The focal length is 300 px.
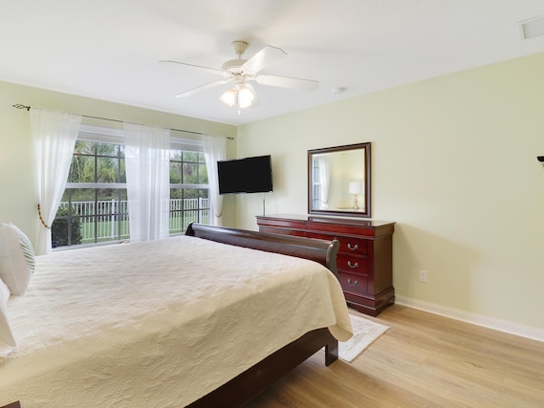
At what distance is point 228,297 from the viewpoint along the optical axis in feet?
4.87

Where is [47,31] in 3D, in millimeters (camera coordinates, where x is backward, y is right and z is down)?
(-2038, -1582, -1218)

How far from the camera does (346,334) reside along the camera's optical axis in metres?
2.10

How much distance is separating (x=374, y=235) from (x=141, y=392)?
2.47 metres

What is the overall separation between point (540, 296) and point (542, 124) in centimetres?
142

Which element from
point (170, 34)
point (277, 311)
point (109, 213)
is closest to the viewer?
point (277, 311)

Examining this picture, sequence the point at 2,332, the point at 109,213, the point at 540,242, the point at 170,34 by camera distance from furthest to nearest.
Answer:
the point at 109,213 → the point at 540,242 → the point at 170,34 → the point at 2,332

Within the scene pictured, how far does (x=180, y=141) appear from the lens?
171 inches

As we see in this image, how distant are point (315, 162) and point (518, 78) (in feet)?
6.96

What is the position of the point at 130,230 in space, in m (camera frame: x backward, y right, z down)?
(-3.77, -1.82, 0.34)

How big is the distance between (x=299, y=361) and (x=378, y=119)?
8.89 ft

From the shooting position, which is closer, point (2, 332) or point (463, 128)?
point (2, 332)

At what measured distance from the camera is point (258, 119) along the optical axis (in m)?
4.72

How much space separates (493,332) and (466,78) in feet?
7.59

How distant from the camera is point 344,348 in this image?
94.0 inches

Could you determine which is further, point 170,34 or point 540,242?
point 540,242

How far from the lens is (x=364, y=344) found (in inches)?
96.6

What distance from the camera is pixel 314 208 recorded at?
4.07 m

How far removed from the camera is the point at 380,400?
71.8 inches

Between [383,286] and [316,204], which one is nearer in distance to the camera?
[383,286]

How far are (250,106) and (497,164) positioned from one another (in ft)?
7.35

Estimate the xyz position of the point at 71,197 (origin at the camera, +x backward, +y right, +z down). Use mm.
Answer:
(-3485, -2409, -80)

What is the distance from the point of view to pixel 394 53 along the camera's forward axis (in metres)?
2.50
